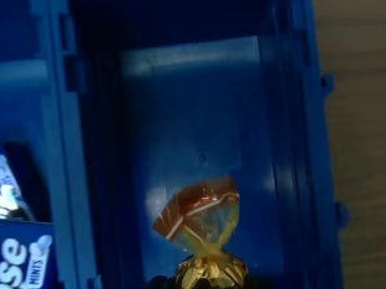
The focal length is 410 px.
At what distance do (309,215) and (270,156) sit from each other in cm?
7.4

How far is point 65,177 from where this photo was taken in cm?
15.3

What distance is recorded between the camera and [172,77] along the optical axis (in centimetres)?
23.3

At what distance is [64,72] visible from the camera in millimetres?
155

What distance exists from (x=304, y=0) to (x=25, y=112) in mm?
163

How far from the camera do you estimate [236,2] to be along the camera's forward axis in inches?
7.32

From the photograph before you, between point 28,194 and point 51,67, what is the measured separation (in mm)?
87

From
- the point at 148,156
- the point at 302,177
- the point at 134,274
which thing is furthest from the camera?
the point at 148,156

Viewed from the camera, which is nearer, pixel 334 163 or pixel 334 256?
pixel 334 256

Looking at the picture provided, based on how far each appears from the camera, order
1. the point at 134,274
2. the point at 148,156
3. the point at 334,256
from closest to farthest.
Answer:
the point at 334,256 < the point at 134,274 < the point at 148,156

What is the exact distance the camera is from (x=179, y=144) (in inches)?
9.05

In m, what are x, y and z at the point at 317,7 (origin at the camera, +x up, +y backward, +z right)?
(0.081, -0.237, 0.074)

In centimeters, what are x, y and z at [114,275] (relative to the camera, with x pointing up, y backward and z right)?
(-5.5, -17.1, -3.3)

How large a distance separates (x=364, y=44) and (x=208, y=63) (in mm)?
94

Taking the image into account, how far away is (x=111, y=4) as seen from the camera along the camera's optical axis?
175 mm

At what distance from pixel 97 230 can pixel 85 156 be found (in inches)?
1.15

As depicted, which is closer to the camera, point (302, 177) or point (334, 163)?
point (302, 177)

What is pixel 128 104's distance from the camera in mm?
232

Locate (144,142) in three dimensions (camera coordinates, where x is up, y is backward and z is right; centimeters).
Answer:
(0.1, -23.0, -2.7)

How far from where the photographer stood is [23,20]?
0.604 feet

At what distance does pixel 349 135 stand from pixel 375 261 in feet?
0.24

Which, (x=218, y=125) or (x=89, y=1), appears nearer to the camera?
(x=89, y=1)

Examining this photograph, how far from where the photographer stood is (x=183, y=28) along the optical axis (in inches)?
8.28
